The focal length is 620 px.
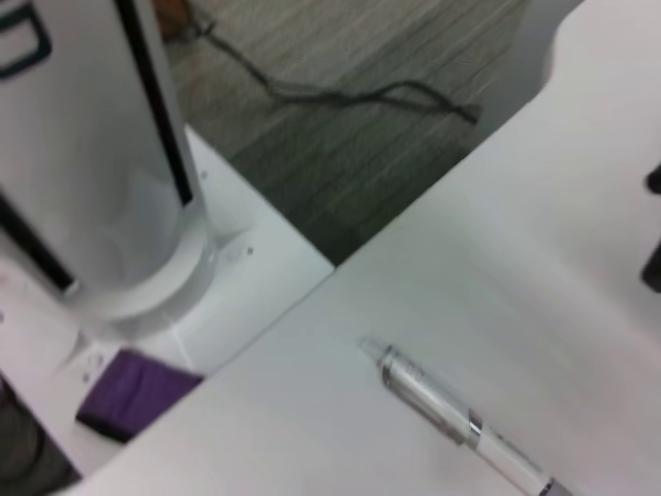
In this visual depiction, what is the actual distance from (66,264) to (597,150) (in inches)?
18.87

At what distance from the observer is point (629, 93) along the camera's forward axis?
13.98 inches

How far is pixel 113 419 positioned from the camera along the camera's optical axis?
2.183 ft

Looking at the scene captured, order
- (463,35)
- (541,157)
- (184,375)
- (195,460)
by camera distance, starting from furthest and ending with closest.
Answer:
(463,35), (184,375), (541,157), (195,460)

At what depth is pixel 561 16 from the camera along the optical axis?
88.6 cm

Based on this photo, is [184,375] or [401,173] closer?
[184,375]

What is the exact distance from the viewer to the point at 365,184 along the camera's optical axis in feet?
3.946

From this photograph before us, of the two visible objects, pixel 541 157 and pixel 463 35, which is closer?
pixel 541 157

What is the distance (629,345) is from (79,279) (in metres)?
0.518

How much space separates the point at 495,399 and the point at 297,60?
1170mm

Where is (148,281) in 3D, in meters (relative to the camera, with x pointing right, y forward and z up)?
(-0.209, 0.691, -0.035)

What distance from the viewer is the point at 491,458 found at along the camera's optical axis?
258 millimetres

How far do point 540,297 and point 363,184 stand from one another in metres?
0.919

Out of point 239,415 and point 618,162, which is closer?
point 239,415

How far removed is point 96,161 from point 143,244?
15.2 centimetres

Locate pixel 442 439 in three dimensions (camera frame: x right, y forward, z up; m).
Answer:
(0.044, 0.264, -0.080)

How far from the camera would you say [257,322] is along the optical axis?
810 millimetres

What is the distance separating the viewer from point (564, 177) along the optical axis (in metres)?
0.327

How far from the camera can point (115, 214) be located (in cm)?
57.2

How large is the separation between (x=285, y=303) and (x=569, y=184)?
54.4 centimetres

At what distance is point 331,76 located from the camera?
1.319m

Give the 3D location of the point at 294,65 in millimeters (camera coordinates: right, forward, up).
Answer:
(-91, 1329, 390)

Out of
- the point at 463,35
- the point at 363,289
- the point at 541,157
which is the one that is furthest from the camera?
the point at 463,35
